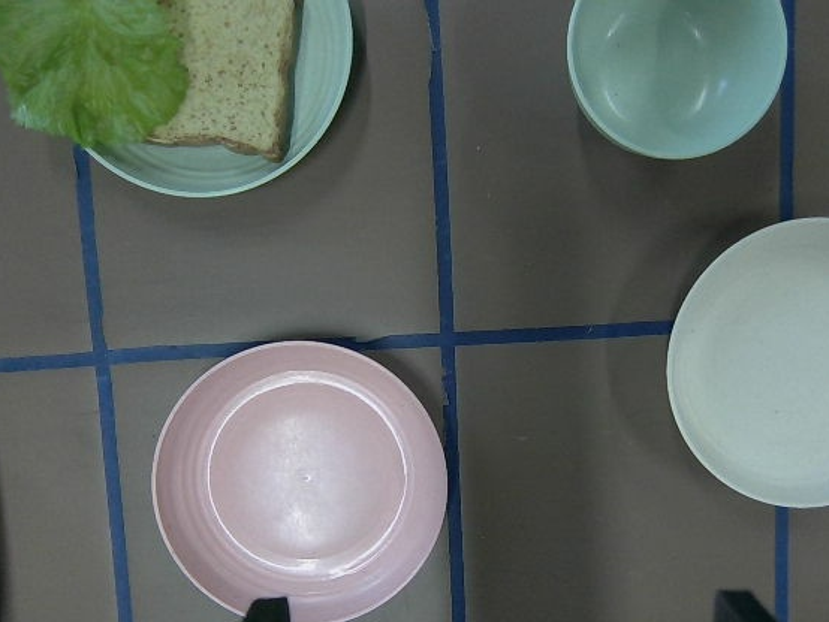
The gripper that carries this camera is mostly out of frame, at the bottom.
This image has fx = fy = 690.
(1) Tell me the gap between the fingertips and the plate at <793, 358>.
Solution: 41.4 cm
